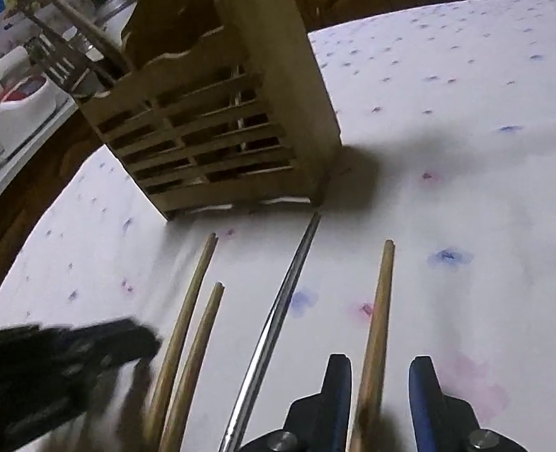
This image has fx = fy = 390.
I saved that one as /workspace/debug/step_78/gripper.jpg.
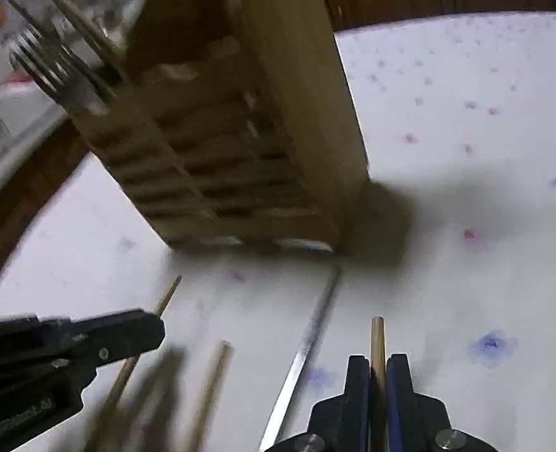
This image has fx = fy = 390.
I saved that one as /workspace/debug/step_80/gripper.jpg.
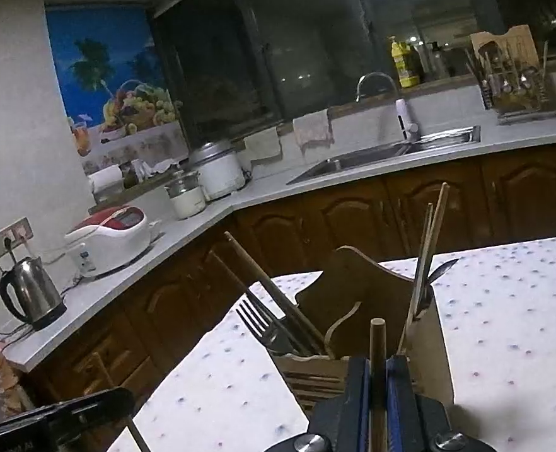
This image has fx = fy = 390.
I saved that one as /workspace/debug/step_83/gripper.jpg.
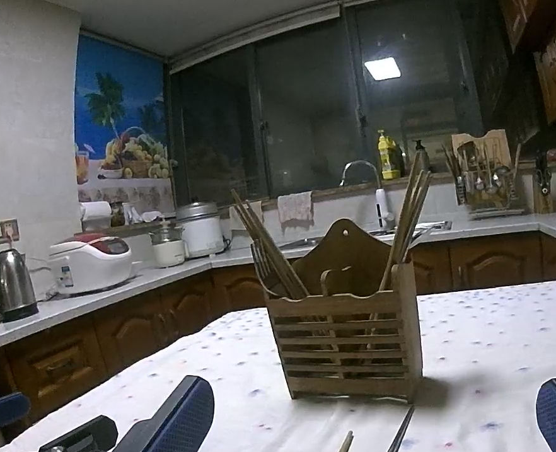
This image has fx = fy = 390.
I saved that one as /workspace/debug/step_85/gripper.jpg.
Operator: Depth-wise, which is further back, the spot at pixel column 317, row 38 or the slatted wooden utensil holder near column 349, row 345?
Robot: Of the spot at pixel column 317, row 38 and the slatted wooden utensil holder near column 349, row 345, the one farther from the camera is the spot at pixel column 317, row 38.
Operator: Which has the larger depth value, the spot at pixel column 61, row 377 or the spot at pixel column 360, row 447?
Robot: Of the spot at pixel column 61, row 377 and the spot at pixel column 360, row 447, the one sitting further away is the spot at pixel column 61, row 377.
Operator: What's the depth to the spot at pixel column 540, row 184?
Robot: The range from the camera to the spot at pixel column 540, row 184 is 145.7 centimetres.
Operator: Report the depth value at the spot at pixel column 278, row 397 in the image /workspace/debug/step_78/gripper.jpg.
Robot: The depth of the spot at pixel column 278, row 397 in the image /workspace/debug/step_78/gripper.jpg is 15.1 centimetres.
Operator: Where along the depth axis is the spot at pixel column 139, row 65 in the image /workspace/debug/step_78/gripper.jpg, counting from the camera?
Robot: Looking through the camera, the spot at pixel column 139, row 65 in the image /workspace/debug/step_78/gripper.jpg is about 20.0 centimetres away.
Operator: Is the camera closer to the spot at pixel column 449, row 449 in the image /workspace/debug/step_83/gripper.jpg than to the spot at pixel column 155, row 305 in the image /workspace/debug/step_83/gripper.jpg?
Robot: yes
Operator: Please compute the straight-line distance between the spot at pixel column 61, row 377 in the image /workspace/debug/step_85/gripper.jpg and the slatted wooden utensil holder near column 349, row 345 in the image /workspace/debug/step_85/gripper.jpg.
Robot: As the crow flies, the spot at pixel column 61, row 377 in the image /workspace/debug/step_85/gripper.jpg to the slatted wooden utensil holder near column 349, row 345 in the image /workspace/debug/step_85/gripper.jpg is 103.9 centimetres.
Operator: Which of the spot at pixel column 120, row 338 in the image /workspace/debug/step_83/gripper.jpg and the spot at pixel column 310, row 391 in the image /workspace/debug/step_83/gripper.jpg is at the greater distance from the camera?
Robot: Between the spot at pixel column 120, row 338 in the image /workspace/debug/step_83/gripper.jpg and the spot at pixel column 310, row 391 in the image /workspace/debug/step_83/gripper.jpg, the greater distance from the camera belongs to the spot at pixel column 120, row 338 in the image /workspace/debug/step_83/gripper.jpg.
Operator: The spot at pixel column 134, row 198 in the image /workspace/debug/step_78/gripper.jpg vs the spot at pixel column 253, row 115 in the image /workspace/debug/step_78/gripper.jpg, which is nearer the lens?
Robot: Between the spot at pixel column 134, row 198 in the image /workspace/debug/step_78/gripper.jpg and the spot at pixel column 253, row 115 in the image /workspace/debug/step_78/gripper.jpg, the one more in the foreground is the spot at pixel column 253, row 115 in the image /workspace/debug/step_78/gripper.jpg.
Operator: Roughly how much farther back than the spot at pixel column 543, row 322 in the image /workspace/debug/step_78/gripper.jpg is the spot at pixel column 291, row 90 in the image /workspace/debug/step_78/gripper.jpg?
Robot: The distance from the camera to the spot at pixel column 291, row 90 in the image /workspace/debug/step_78/gripper.jpg exceeds that to the spot at pixel column 543, row 322 in the image /workspace/debug/step_78/gripper.jpg by 8.7 centimetres.
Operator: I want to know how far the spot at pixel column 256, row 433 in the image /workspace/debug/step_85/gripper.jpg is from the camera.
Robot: Relative to the camera, the spot at pixel column 256, row 433 in the image /workspace/debug/step_85/gripper.jpg sits at a depth of 33.6 centimetres.
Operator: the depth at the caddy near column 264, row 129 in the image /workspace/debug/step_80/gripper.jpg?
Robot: The depth at the caddy near column 264, row 129 in the image /workspace/debug/step_80/gripper.jpg is 16.0 centimetres.
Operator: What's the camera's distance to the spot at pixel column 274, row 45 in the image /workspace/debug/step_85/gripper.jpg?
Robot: The depth of the spot at pixel column 274, row 45 in the image /workspace/debug/step_85/gripper.jpg is 241.0 centimetres.
